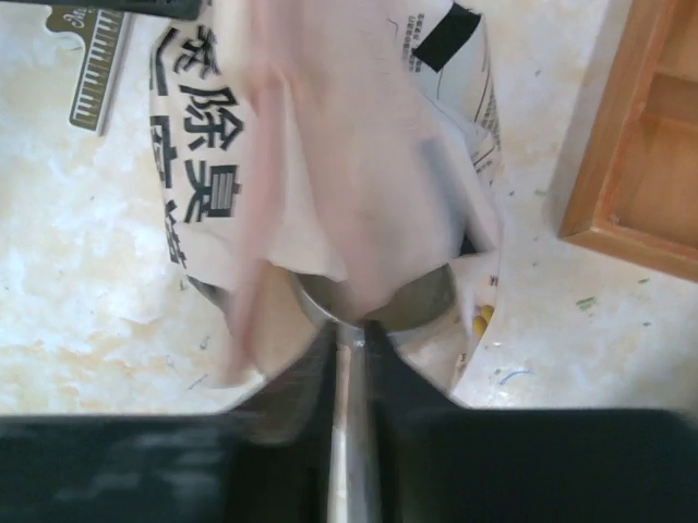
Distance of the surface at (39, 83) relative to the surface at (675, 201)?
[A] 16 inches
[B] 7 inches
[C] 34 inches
A

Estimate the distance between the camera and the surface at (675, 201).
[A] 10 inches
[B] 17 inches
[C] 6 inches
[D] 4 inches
A

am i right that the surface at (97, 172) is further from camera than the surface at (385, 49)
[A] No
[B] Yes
B

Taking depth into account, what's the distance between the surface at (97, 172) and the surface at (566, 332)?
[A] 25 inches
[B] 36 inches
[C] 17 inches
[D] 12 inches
D

